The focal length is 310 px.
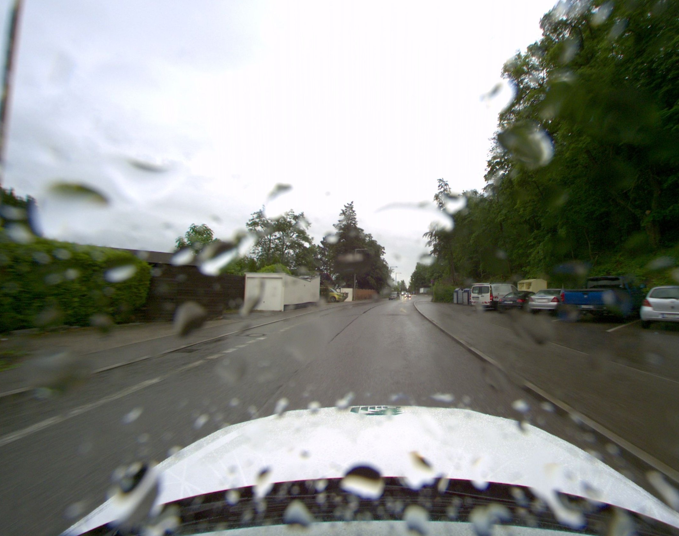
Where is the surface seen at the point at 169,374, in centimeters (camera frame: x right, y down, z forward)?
(-306, 194, 592)

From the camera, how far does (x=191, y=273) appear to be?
1520 centimetres

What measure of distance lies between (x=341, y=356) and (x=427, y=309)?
15.9 meters

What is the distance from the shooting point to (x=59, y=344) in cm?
836

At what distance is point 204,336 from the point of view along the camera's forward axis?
33.4 feet

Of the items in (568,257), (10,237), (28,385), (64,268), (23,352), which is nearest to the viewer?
(28,385)

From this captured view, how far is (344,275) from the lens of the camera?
68628 mm

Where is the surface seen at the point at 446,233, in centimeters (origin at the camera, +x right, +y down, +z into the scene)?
(1604, -503, 4472)

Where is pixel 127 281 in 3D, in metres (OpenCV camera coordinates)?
(-7.91, 0.55, 12.67)

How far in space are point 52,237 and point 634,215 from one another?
32673 mm

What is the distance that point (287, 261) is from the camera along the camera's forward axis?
48.8 m

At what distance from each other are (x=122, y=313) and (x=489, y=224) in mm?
31665

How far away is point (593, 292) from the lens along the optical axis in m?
11.5

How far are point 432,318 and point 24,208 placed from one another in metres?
17.3

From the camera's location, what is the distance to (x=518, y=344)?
7480 millimetres

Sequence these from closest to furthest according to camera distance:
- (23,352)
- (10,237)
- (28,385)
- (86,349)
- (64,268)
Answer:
(28,385) → (23,352) → (86,349) → (10,237) → (64,268)

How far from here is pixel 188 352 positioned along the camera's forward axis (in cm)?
798

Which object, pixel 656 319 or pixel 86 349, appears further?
pixel 656 319

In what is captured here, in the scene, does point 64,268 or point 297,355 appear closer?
point 297,355

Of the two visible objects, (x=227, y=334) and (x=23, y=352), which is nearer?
(x=23, y=352)

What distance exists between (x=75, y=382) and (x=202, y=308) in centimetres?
984

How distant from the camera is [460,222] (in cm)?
4460

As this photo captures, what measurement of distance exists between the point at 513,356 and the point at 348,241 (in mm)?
58640
